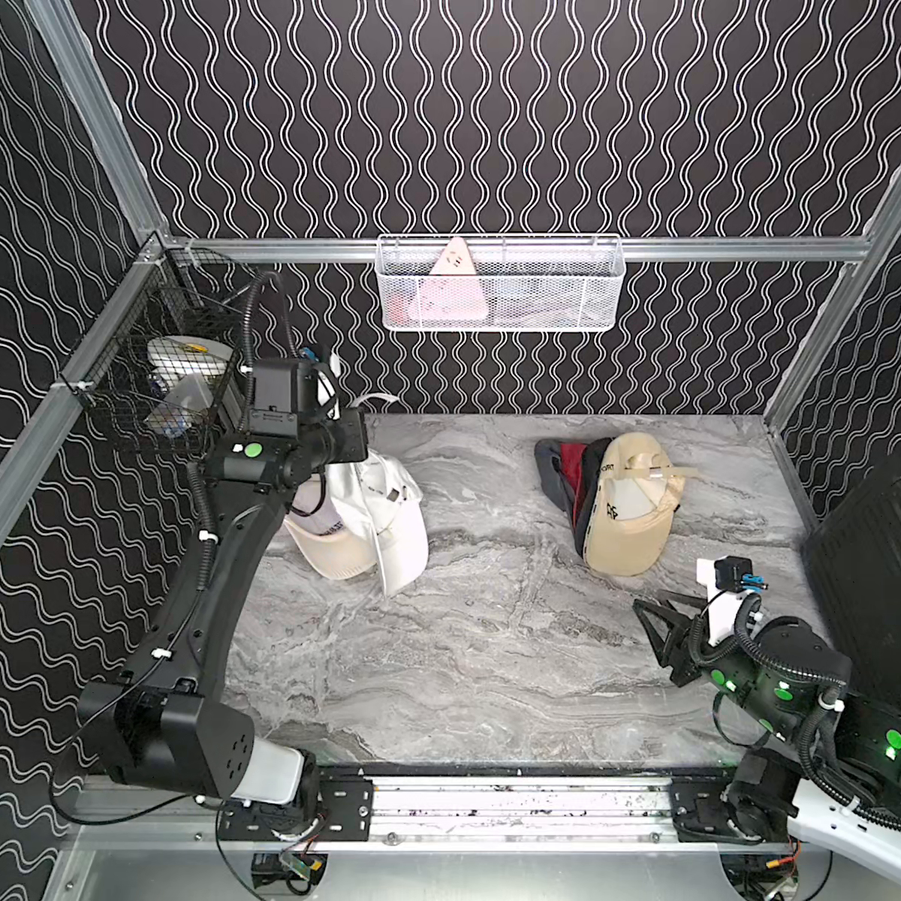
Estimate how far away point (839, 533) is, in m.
0.89
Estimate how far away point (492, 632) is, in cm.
92.4
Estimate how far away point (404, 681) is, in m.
0.88
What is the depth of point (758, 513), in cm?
107.5
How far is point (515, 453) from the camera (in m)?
1.17
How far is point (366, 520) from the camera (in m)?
0.83
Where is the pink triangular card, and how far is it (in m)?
(444, 299), 0.894 m
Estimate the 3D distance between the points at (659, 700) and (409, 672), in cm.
38.9
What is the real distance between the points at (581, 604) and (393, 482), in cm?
38.1
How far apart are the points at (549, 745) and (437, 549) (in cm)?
37.8
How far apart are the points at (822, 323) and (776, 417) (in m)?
0.24
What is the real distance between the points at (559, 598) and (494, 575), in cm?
12.0
